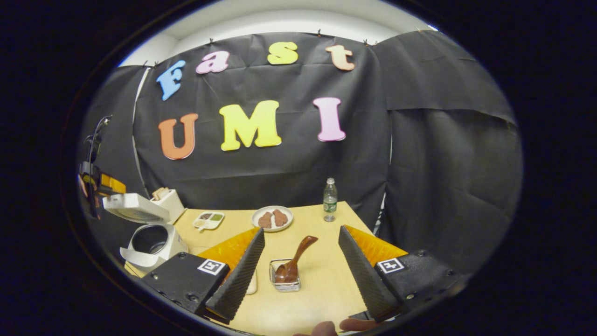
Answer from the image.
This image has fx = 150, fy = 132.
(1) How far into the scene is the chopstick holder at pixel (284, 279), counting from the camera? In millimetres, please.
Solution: 274
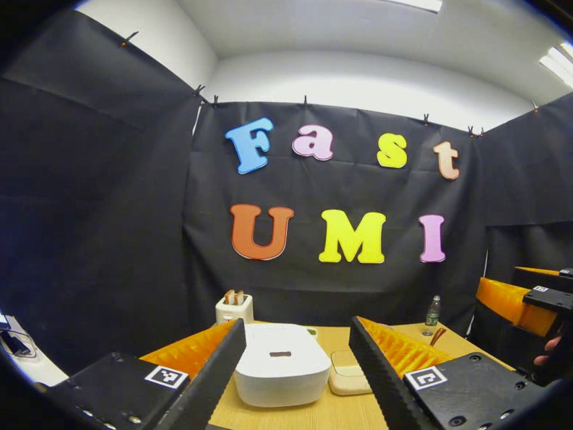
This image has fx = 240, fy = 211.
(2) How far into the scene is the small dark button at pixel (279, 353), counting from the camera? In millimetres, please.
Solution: 429
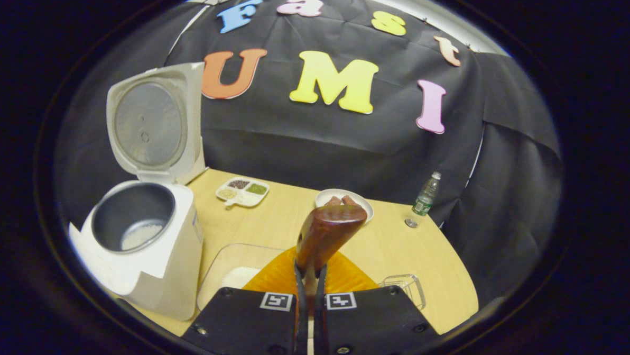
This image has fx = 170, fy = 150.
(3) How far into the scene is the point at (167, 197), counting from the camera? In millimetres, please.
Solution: 212
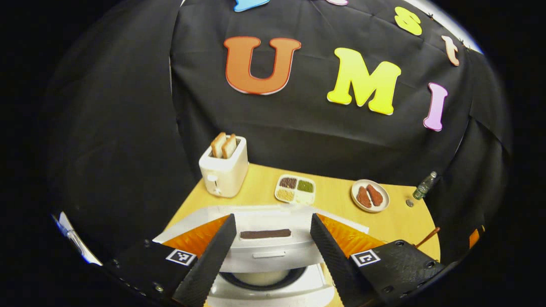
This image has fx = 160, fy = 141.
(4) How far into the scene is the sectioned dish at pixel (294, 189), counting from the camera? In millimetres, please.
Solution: 569
